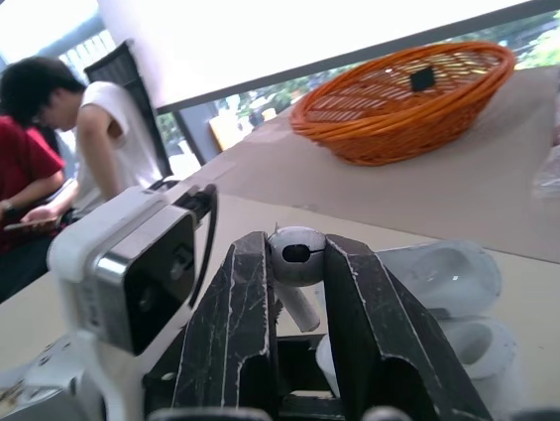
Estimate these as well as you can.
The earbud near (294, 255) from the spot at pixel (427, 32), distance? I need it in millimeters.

828 millimeters

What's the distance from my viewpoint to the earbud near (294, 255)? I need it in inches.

3.8 inches

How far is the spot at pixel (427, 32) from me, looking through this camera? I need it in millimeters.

776 millimeters

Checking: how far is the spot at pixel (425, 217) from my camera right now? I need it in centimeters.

35.9 centimeters

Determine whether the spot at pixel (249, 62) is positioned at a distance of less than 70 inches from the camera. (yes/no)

Yes

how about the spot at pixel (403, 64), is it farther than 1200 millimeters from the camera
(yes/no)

No

